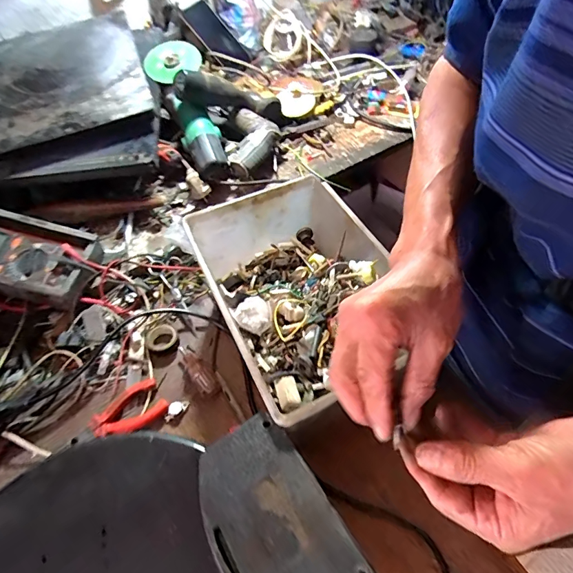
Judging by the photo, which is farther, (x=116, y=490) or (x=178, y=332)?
(x=178, y=332)

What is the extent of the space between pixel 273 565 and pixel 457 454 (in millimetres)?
162

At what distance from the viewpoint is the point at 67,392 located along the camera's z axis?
1.759ft

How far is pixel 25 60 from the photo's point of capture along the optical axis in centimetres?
80.8

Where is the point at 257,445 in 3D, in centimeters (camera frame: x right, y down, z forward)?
(-2.6, 13.9, 36.9)

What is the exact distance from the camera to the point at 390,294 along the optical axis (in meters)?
0.28

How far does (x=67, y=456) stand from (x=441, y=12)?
1147mm

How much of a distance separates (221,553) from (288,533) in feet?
0.18

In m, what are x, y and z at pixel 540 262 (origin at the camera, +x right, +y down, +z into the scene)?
(0.171, -0.016, 0.283)

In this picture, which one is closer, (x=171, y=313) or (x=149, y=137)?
(x=171, y=313)

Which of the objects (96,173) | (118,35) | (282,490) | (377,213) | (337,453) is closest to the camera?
(282,490)

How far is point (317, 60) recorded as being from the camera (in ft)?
3.15

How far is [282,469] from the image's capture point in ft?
1.16

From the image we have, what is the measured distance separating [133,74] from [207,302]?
0.42 meters

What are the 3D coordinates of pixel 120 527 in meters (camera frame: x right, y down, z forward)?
(-0.142, 0.207, 0.360)

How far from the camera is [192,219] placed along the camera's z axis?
20.73 inches

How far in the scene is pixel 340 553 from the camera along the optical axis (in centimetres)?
31.5

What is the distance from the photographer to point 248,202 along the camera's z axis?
0.55 metres

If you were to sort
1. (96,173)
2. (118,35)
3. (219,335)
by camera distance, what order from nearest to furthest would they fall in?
(219,335) → (96,173) → (118,35)

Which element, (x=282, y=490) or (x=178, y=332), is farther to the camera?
(x=178, y=332)

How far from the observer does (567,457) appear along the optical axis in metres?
0.25

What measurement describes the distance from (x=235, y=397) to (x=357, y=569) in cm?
26.9

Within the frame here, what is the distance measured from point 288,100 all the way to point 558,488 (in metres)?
0.74
